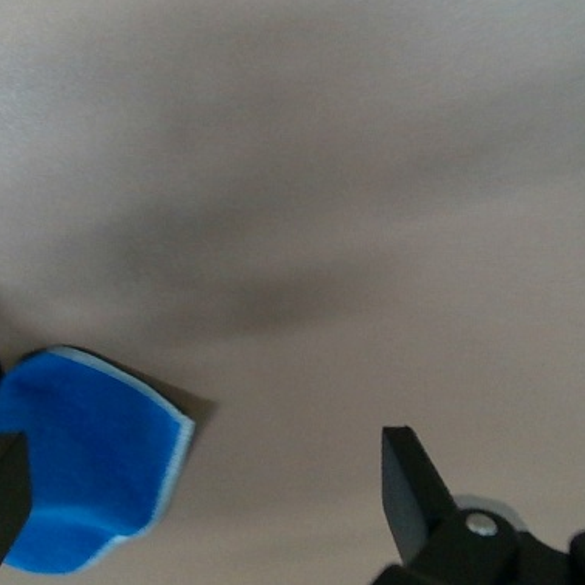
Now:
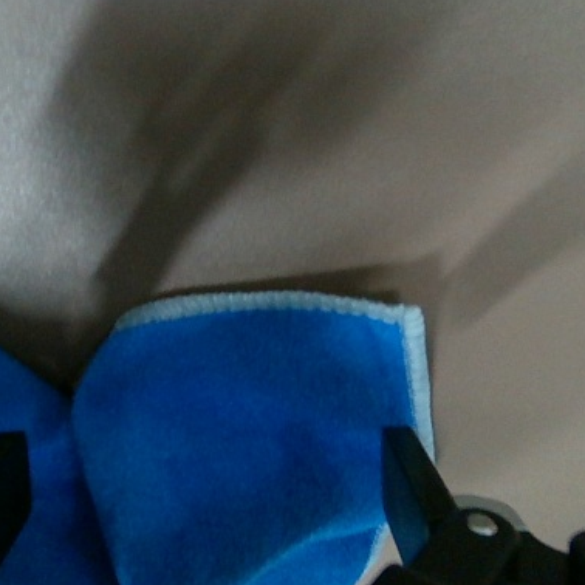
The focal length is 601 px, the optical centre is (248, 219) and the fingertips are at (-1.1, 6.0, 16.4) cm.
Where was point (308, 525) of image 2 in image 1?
[80, 499]
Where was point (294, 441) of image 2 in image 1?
[99, 455]
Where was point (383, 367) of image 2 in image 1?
[161, 443]
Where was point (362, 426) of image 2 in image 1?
[135, 471]
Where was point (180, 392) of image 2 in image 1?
[60, 400]
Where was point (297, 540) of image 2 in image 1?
[73, 503]
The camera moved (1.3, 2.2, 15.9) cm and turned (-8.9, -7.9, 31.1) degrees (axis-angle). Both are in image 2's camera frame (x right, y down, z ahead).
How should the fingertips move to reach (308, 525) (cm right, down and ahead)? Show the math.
Same point in image 1: (80, 499)
Lens distortion: small
Corrected for the turn = (80, 499) rotated by (8.9, 7.9, -31.1) degrees = (302, 415)
Parallax in y = 415 - 525 = -110 px
Pixels from centre = 415 - 219 = 196 px
Depth = (focal length * move down - pixels from centre * move ahead) / parallax = (601 * 2.2 - 196 * 15.9) / (-110) = (1322.2 - 3116.4) / (-110) = -1794.2 / (-110) = 16.3 cm
Right of the camera = (x - centre x) * depth / focal length = (308 - 248) * 16.3 / 601 = 1.6 cm
Down from the camera = (y - centre y) * depth / focal length = (525 - 219) * 16.3 / 601 = 8.3 cm
From the fingertips = (right, down, depth) - fingertips = (1.6, 8.3, 16.3) - (-1.1, 6.0, 16.4) = (2.7, 2.3, -0.1) cm
Between the fingers? no
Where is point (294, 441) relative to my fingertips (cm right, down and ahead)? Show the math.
Same point in image 1: (99, 455)
Lens distortion: small
Corrected for the turn = (99, 455) rotated by (8.9, 7.9, -31.1) degrees = (296, 373)
Parallax in y = 373 - 441 = -68 px
Pixels from centre = 373 - 219 = 154 px
Depth = (focal length * move down - pixels from centre * move ahead) / parallax = (601 * 2.2 - 154 * 15.9) / (-68) = (1322.2 - 2448.6) / (-68) = -1126.4 / (-68) = 16.6 cm
Right of the camera = (x - centre x) * depth / focal length = (294 - 248) * 16.6 / 601 = 1.3 cm
Down from the camera = (y - centre y) * depth / focal length = (441 - 219) * 16.6 / 601 = 6.1 cm
From the fingertips = (right, down, depth) - fingertips = (1.3, 6.1, 16.6) - (-1.1, 6.0, 16.4) = (2.4, 0.1, 0.2) cm
Between the fingers? maybe
